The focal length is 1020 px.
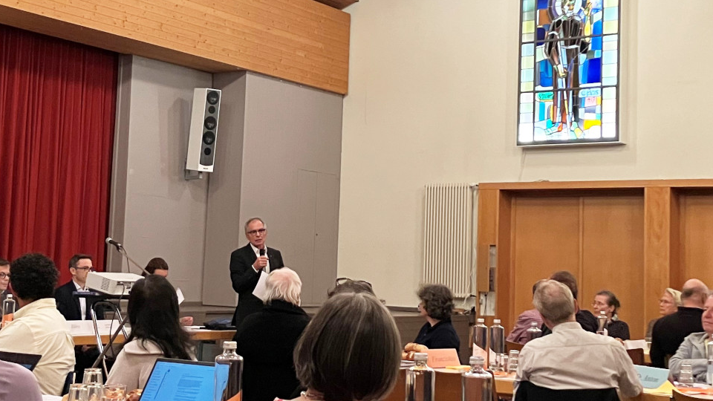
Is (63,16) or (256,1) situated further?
(256,1)

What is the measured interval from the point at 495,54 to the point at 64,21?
4633 millimetres

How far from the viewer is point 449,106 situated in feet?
37.8

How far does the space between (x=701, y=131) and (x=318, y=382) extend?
8812mm

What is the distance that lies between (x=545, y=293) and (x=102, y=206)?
6.86 metres

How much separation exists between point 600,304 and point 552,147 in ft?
11.8

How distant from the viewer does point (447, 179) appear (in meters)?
11.4

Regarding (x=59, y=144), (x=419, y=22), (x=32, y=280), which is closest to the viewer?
(x=32, y=280)

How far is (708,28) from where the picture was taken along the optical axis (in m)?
10.1

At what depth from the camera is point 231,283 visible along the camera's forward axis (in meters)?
10.4

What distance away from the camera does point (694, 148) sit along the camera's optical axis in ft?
33.0

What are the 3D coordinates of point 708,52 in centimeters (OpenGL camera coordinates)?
(345, 145, -1007)

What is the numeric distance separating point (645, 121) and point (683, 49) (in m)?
0.79

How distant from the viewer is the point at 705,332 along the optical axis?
567 centimetres

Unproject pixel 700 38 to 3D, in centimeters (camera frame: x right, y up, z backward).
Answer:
(338, 159, -1014)

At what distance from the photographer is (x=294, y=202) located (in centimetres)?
1154

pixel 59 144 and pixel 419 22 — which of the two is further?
pixel 419 22

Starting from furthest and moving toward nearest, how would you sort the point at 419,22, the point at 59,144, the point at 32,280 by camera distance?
the point at 419,22, the point at 59,144, the point at 32,280

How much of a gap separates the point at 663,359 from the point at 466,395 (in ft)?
12.5

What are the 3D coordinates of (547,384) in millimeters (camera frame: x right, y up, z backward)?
(829, -797, -4374)

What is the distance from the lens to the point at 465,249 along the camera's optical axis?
1124cm

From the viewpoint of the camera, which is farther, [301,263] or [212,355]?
[301,263]

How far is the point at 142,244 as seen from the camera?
10.4 m
